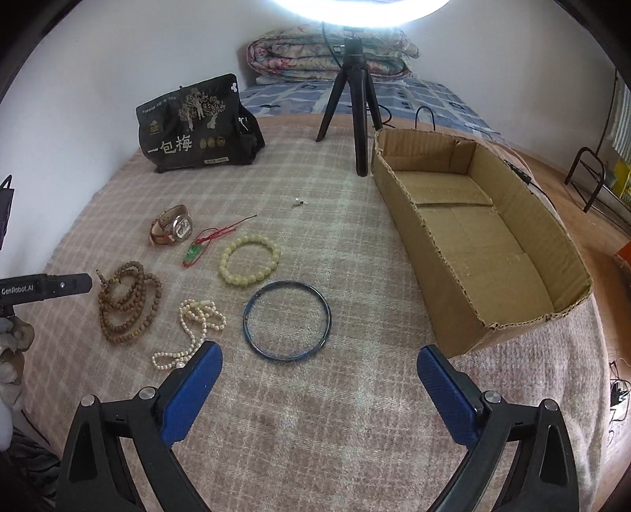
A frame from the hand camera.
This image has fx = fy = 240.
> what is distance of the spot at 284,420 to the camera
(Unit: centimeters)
14.2 cm.
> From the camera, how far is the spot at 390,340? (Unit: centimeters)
17.2 cm.
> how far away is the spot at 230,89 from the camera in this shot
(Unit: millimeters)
250 mm.
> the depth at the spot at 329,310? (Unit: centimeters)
18.9 cm.
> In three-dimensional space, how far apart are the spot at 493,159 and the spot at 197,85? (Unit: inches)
16.8 in.
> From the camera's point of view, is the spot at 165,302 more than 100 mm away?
Yes.
